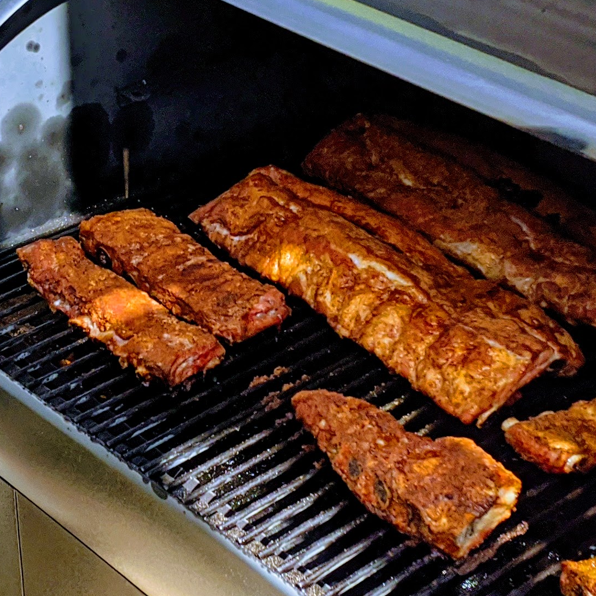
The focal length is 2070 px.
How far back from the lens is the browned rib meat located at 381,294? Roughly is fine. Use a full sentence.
In this image, the depth of the browned rib meat located at 381,294 is roughly 161 centimetres.
